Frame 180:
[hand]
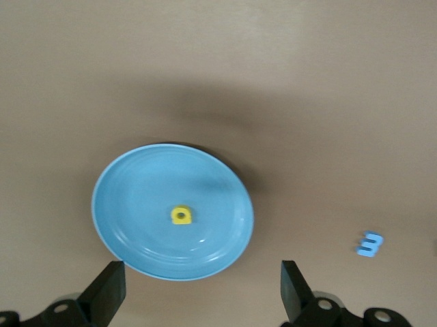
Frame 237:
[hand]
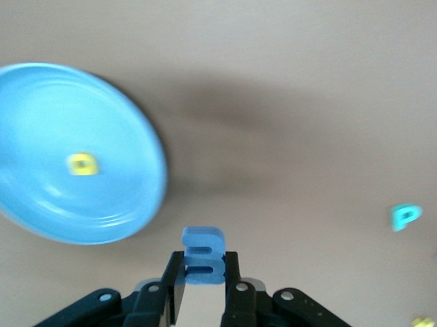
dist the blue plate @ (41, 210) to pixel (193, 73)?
approximately 236 mm
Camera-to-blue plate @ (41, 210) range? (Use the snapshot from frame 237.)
approximately 303 mm
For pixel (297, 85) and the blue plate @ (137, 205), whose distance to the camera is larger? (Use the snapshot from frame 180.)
the blue plate @ (137, 205)
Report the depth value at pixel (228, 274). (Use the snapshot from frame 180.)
approximately 388 mm
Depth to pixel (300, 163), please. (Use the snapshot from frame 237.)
approximately 283 mm
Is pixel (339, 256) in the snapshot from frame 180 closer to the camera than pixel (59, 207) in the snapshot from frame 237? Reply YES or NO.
NO
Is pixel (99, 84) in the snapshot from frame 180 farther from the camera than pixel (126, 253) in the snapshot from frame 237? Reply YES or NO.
NO
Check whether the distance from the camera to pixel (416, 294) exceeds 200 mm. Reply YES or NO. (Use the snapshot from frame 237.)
YES
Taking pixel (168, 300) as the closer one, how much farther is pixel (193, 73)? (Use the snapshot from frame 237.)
approximately 129 mm
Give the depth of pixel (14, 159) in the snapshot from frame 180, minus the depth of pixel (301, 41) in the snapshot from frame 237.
91 mm
